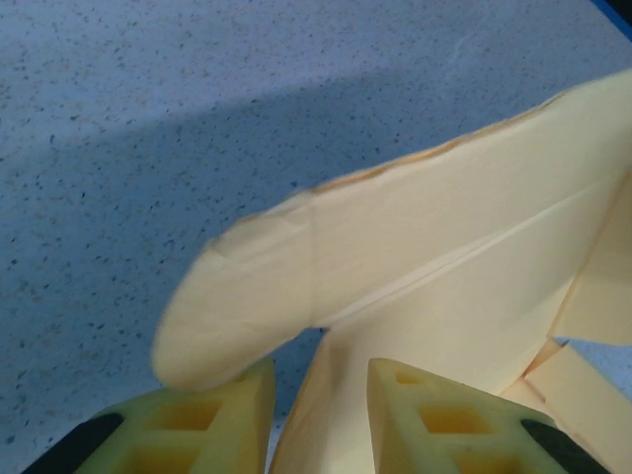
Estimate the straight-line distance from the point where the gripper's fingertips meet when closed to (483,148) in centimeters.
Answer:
6.8

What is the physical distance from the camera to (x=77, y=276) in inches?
7.38

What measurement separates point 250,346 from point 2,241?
0.583 feet

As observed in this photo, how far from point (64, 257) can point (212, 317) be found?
0.162 m

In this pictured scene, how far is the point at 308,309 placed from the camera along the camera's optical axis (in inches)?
3.23

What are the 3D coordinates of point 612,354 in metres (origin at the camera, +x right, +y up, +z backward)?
(0.200, -0.079, -0.256)

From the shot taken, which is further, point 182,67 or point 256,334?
point 182,67

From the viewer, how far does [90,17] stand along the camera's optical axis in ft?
0.845

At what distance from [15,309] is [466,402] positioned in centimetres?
19.6

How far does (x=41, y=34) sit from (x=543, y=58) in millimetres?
441

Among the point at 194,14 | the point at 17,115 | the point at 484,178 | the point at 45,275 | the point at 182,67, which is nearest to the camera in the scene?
the point at 484,178

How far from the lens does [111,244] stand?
0.650 ft

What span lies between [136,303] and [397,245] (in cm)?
15.0

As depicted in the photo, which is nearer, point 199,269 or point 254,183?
point 199,269

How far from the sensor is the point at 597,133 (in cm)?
12.2

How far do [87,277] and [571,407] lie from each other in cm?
25.0

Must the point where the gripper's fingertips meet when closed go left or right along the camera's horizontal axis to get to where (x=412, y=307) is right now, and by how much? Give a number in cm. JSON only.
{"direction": "right", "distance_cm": 2.6}

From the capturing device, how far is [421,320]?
11.7 cm

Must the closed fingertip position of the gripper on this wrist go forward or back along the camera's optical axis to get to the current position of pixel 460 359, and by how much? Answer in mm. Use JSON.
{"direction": "forward", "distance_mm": 58}

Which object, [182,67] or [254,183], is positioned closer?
[254,183]

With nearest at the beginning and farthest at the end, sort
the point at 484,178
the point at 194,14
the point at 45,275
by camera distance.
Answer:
the point at 484,178 → the point at 45,275 → the point at 194,14

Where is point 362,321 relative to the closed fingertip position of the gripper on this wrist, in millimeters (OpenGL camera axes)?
(11, 13, -5)

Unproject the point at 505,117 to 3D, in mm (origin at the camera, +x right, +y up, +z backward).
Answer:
(166, 105, -335)

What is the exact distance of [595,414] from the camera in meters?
0.185

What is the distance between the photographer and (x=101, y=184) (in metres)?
0.211

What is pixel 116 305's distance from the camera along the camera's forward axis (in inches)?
7.35

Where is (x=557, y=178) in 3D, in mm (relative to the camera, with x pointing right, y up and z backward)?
(77, 19, -121)
